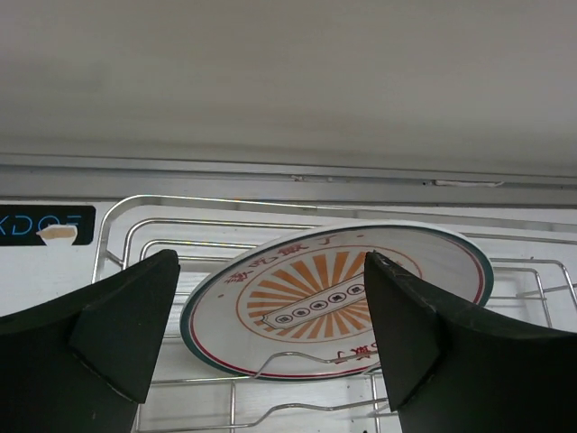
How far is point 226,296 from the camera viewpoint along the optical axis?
191 millimetres

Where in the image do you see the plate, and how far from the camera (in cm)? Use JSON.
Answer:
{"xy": [297, 302], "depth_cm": 21.0}

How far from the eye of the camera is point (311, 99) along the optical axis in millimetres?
286

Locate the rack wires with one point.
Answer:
(117, 216)

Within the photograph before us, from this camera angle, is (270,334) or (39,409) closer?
(39,409)

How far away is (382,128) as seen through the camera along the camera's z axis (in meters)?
0.331

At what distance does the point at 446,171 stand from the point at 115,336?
1.315 feet

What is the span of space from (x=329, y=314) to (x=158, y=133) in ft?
0.695

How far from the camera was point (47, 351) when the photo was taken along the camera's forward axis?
6.9 cm

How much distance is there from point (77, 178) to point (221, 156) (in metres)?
0.129

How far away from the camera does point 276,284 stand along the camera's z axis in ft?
0.637

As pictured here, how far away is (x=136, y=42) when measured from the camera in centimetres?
22.2

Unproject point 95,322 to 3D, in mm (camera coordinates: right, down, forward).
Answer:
(-46, 25, 86)

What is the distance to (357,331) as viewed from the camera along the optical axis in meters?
0.245

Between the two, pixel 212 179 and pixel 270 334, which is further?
pixel 212 179

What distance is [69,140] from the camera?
306 millimetres

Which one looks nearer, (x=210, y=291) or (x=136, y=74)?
(x=210, y=291)

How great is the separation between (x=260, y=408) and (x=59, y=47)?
28.8cm

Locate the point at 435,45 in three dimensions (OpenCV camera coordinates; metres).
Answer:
(0.105, -0.120, 0.241)
